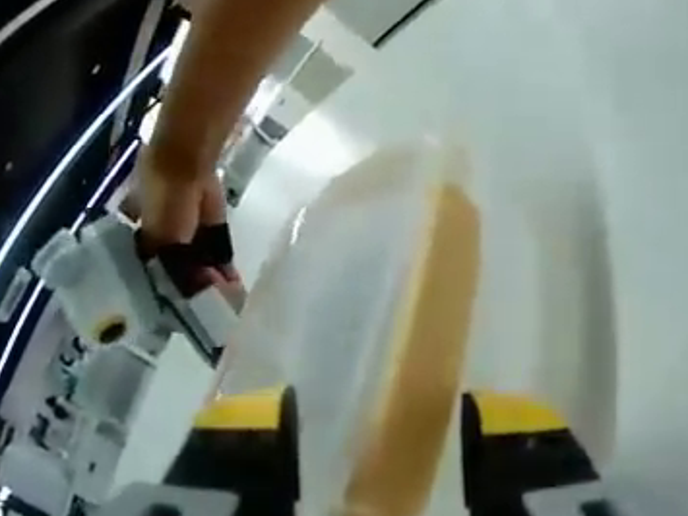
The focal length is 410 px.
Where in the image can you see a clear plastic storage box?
(328, 264)

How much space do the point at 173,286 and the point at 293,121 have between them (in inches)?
117.59

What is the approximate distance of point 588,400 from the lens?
0.414ft

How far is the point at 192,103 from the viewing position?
22.8 cm

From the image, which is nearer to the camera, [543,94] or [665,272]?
[665,272]

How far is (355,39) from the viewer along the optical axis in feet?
14.312

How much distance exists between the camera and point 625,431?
107mm

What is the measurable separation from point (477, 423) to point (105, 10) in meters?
4.622

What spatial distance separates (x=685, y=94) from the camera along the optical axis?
13.8cm

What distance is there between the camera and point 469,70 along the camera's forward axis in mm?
358

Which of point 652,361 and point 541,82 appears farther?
point 541,82

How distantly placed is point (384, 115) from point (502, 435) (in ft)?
1.525

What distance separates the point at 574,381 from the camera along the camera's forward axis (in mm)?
135

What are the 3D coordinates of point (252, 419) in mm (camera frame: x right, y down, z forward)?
(-24, 42, 99)

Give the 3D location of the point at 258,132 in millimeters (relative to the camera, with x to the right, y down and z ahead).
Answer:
(-609, -863, 2730)

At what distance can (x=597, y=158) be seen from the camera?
17.7cm

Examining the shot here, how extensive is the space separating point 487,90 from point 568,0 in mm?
120

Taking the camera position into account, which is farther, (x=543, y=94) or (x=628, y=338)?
(x=543, y=94)
